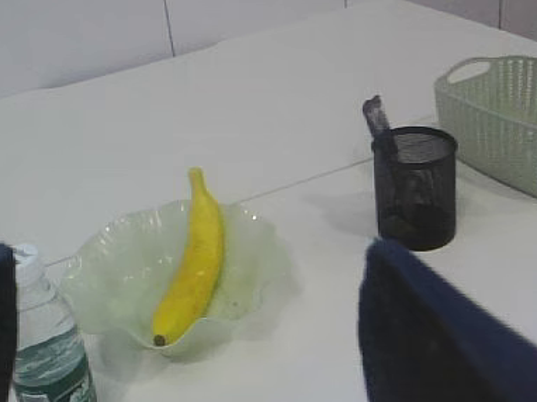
(1) The gripper tips — how far from the bottle @ x=54, y=387?
Solution: roughly 43.5 cm
